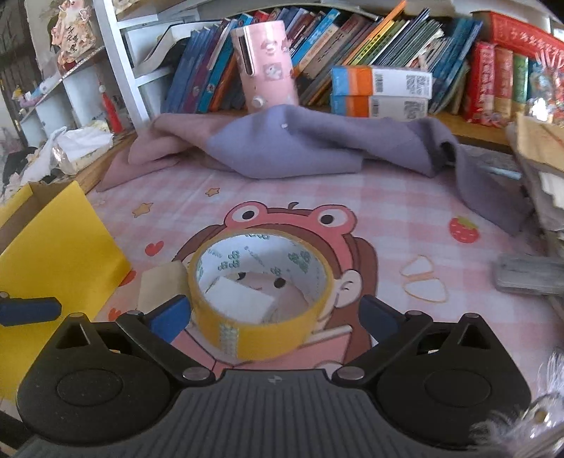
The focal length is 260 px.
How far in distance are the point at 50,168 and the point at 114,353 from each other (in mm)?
774

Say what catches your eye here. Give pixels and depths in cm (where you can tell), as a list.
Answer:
- pink cylinder case [266, 81]: 33.6 cm
- yellow tape roll [261, 296]
- purple-pink cloth [282, 148]: 30.3 cm

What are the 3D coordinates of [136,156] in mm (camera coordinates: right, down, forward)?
(-226, -130, 384)

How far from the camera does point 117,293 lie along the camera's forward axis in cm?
23.4

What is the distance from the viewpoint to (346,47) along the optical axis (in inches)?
12.75

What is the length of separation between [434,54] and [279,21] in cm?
23.6

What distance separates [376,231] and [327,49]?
0.310 metres

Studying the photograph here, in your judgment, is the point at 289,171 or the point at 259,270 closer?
the point at 259,270

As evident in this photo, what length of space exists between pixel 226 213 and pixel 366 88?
9.96 inches

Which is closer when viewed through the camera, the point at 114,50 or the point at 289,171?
the point at 289,171

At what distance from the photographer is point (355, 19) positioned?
0.287m

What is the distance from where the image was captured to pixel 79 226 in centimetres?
19.0

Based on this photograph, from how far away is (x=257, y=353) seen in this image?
144 mm

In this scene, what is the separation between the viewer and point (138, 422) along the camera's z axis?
0.121 feet

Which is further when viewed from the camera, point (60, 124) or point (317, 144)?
point (60, 124)

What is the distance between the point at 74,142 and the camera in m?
0.356

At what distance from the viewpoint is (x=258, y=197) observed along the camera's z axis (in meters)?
0.309

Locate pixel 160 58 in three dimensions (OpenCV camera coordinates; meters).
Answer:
(-0.220, -0.345, 0.397)
